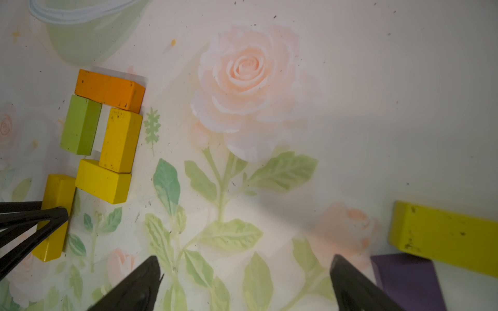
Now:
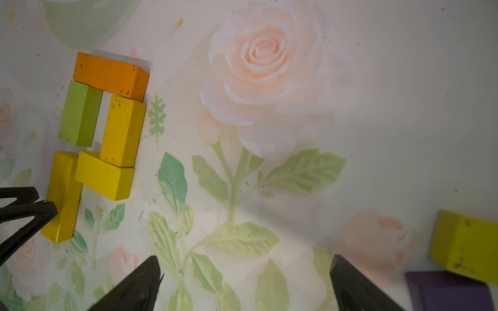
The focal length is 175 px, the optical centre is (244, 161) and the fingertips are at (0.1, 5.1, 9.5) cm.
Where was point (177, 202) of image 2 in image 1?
[170, 203]
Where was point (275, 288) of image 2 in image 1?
[260, 278]
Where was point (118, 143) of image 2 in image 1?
[117, 151]
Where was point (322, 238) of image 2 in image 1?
[300, 230]
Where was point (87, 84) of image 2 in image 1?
[88, 98]
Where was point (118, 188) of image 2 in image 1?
[116, 192]
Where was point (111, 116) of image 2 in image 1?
[110, 126]
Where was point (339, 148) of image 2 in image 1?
[312, 150]
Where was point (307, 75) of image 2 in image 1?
[283, 88]
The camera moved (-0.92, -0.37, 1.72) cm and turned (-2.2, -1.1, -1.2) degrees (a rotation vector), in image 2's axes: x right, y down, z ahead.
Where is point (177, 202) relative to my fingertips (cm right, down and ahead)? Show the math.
Same point in image 1: (170, 203)
Lens distortion: small
Corrected for the turn = (170, 203) rotated by (2.2, 1.1, 1.2) degrees = (174, 194)
Disparity in y = 194 - 202 = -8 px, too small to triangulate
Depth: about 16.1 cm
Right of the camera: about -6.2 cm
Down from the camera: about 3.5 cm
From the fingertips = (right, down, depth) - fingertips = (-6.2, 3.5, 16.1) - (0.1, 5.1, 9.5) = (-6.3, -1.6, 6.6) cm
Between the fingers? no
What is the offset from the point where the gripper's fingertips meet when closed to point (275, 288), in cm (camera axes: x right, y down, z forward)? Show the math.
Same point in image 1: (260, 278)
Lens distortion: small
Corrected for the turn = (260, 278) rotated by (2.2, 1.1, 1.2) degrees = (261, 269)
Disparity in y = 269 - 288 = -19 px
Pixels from centre = 269 - 161 = 108 px
Depth = (focal length * move down - pixels from centre * move ahead) / disparity = (175 * (-0.37) - 108 * 1.72) / (-19) = (-64.75 - 185.76) / (-19) = -250.51 / (-19) = 13.2 cm
Right of the camera: about 2.3 cm
Down from the camera: about 8.9 cm
From the fingertips = (right, down, depth) - fingertips = (2.3, 8.9, 13.2) - (0.1, 5.1, 9.5) = (2.2, 3.8, 3.7) cm
Between the fingers? no
